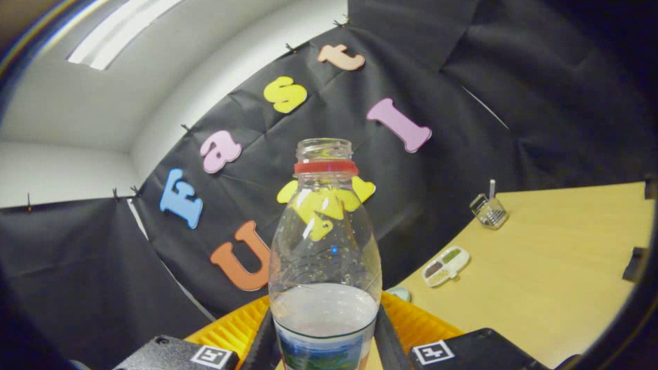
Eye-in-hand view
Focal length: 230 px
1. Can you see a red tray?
no
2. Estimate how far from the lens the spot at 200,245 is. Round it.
0.99 metres
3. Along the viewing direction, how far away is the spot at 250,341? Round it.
0.08 metres
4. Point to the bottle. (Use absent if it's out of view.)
325,274
